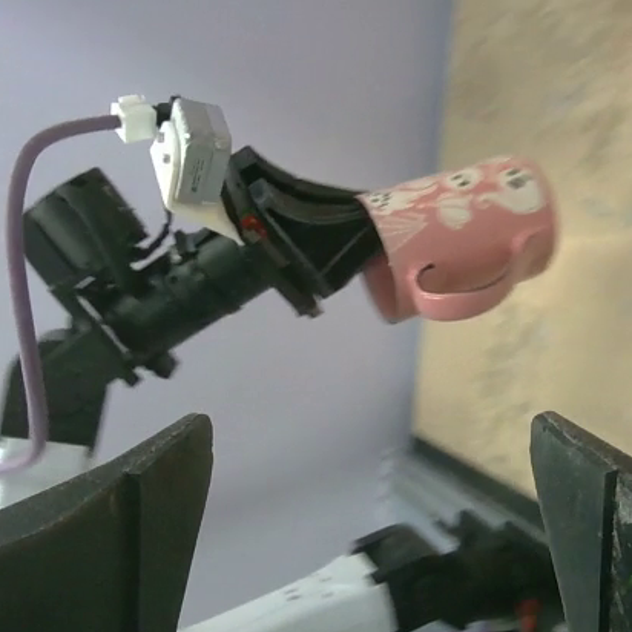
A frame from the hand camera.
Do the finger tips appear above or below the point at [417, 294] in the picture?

Below.

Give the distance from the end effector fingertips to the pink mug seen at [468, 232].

0.240 metres.

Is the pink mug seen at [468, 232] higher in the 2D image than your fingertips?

Yes.

